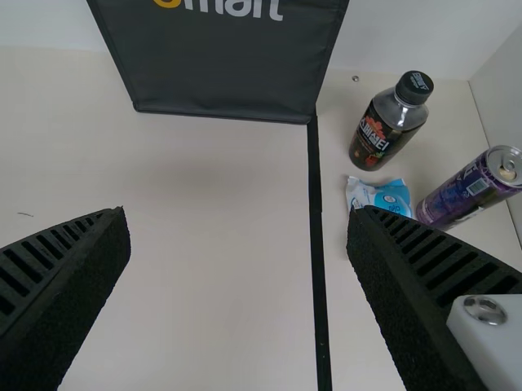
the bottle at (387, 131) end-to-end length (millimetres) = 160
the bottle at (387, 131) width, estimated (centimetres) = 7.5
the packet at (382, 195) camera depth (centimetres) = 43.0
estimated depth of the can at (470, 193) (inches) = 15.0
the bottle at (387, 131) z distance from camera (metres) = 0.415
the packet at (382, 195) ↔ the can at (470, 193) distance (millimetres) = 101
